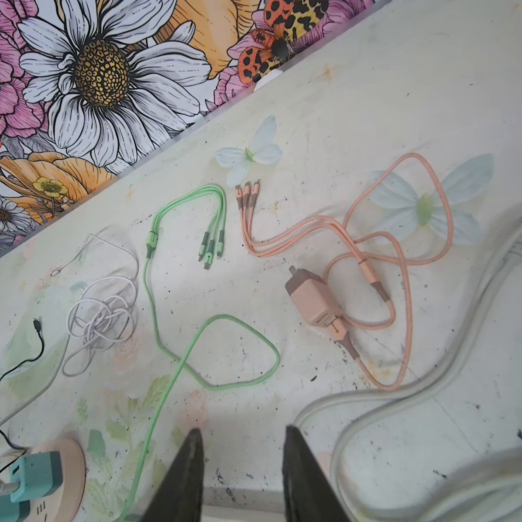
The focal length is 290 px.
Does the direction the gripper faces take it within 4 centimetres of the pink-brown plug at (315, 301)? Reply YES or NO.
NO
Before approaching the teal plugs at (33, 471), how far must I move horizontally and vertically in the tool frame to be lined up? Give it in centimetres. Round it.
left 25 centimetres and down 26 centimetres
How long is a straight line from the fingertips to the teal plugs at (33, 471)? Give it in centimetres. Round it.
39 centimetres
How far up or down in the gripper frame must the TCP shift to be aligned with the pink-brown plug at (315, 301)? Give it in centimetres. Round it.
down 5 centimetres
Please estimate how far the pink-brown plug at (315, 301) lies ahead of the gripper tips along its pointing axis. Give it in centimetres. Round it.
16 centimetres
